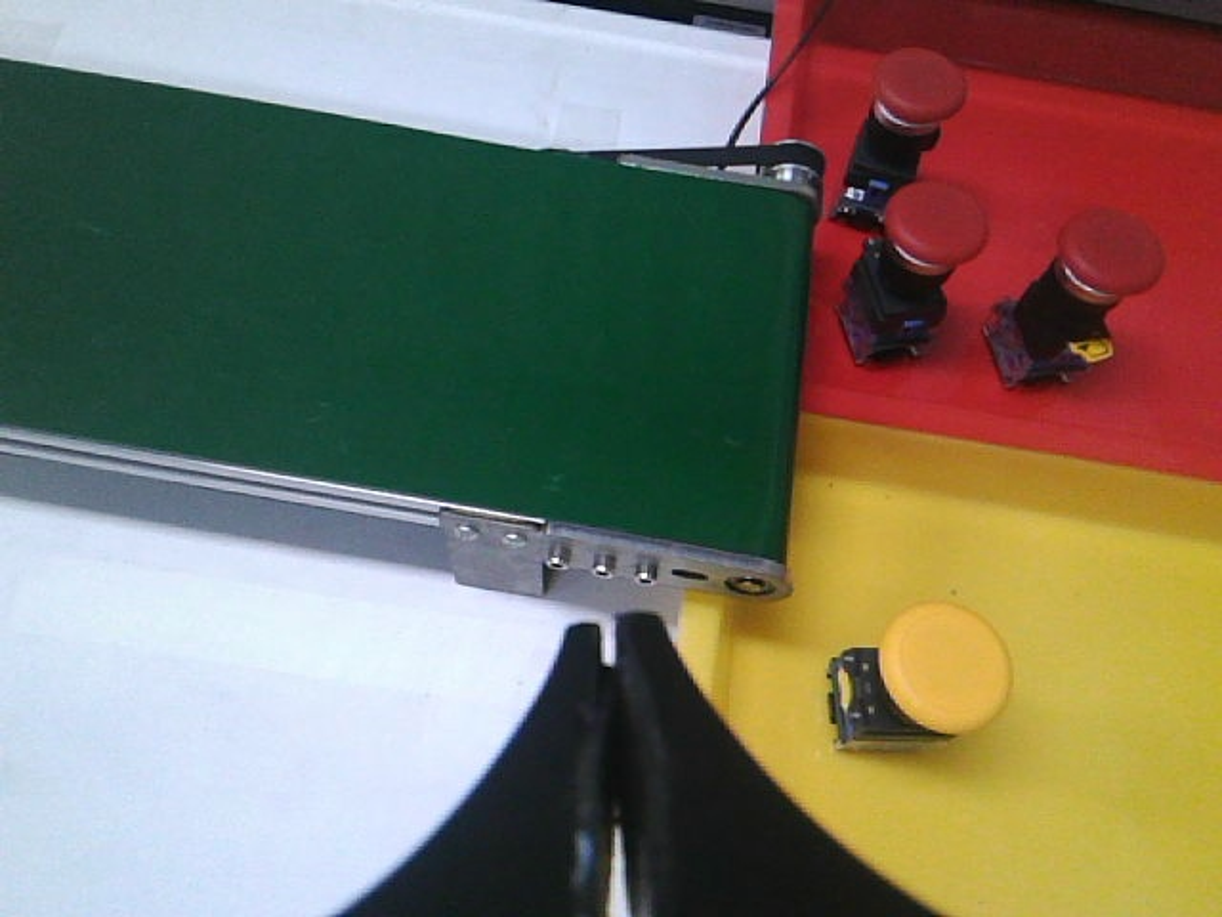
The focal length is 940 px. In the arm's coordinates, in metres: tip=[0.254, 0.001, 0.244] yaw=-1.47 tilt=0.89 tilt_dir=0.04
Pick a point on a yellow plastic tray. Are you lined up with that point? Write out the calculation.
Yellow plastic tray: at (1079, 807)
Spot straight below the gripper: (580, 879)
Error right in the image ≈ 0.174 m
Error up in the image ≈ 0.023 m
Image right, in the arm's axes = (cos(yaw), sin(yaw)) = (cos(-1.47), sin(-1.47)) = (0.101, -0.995)
Image up, in the arm's axes = (-sin(yaw), cos(yaw)) = (0.995, 0.101)
Move = error right × image right + error up × image up = 0.174 × (0.101, -0.995) + 0.023 × (0.995, 0.101) = (0.040, -0.171) m
New position = tip + move = (0.254, 0.001) + (0.040, -0.171) = (0.294, -0.170) m
Distance to move = √(0.040² + (-0.171)²) = 0.176 m
Lined up (within 0.02 m)? 0.176 ≥ 0.02, so no
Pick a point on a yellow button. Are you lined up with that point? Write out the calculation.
Yellow button: at (944, 660)
Spot straight below the gripper: (580, 879)
Error right in the image ≈ 0.103 m
Error up in the image ≈ 0.051 m
Image right, in the arm's axes = (cos(yaw), sin(yaw)) = (cos(-1.47), sin(-1.47)) = (0.101, -0.995)
Image up, in the arm's axes = (-sin(yaw), cos(yaw)) = (0.995, 0.101)
Move = error right × image right + error up × image up = 0.103 × (0.101, -0.995) + 0.051 × (0.995, 0.101) = (0.061, -0.097) m
New position = tip + move = (0.254, 0.001) + (0.061, -0.097) = (0.315, -0.096) m
Distance to move = √(0.061² + (-0.097)²) = 0.115 m
Lined up (within 0.02 m)? 0.115 ≥ 0.02, so no
